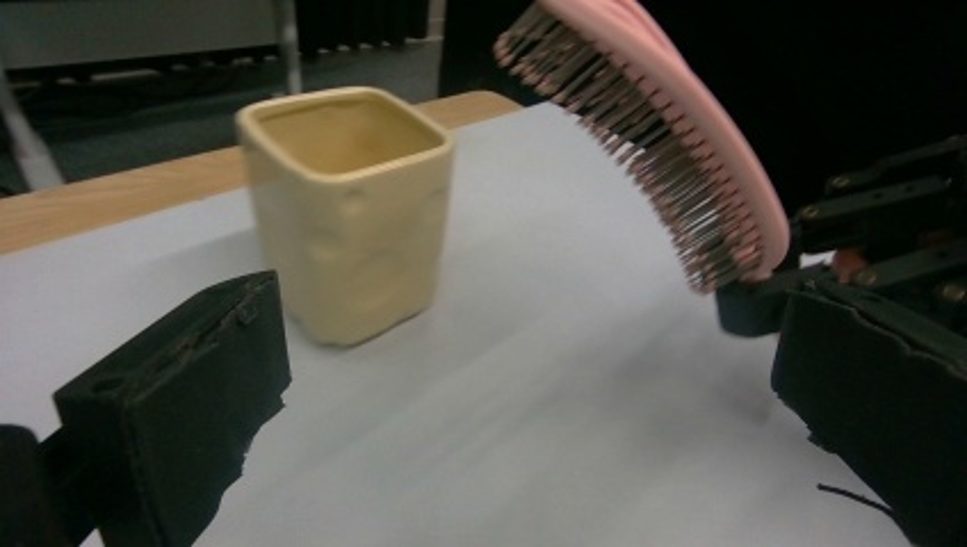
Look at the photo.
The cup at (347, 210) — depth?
21.0 cm

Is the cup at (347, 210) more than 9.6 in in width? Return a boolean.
false

